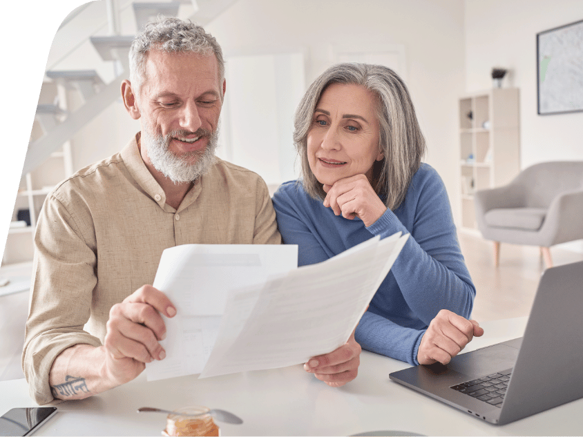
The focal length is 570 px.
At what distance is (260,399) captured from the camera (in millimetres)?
931

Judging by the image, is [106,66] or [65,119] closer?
[65,119]

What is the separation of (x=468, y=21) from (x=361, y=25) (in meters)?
1.38

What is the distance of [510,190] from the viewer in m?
5.42

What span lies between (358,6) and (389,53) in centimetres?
71

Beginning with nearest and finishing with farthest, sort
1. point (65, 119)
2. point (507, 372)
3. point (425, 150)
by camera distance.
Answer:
point (507, 372)
point (425, 150)
point (65, 119)

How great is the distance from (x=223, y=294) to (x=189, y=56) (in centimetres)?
70

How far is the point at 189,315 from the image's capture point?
800 mm

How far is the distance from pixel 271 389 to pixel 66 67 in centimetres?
669

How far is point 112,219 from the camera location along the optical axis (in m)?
1.31

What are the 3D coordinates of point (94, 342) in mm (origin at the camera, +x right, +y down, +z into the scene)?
(-389, 245, 1135)

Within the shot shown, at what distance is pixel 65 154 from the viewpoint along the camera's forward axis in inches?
250

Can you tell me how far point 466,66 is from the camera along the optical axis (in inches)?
290

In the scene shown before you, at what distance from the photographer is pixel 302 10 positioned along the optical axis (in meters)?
7.05

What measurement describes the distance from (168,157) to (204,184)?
0.15 metres

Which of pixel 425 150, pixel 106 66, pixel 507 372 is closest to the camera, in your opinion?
pixel 507 372

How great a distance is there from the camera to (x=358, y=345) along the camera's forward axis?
98 cm

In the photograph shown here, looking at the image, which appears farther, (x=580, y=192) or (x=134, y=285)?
(x=580, y=192)

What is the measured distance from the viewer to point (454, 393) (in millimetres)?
907

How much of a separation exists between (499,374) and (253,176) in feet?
2.68

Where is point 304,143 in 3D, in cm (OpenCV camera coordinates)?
(4, -20, 151)

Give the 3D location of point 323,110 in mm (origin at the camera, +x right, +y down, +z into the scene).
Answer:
(82, -275, 1445)
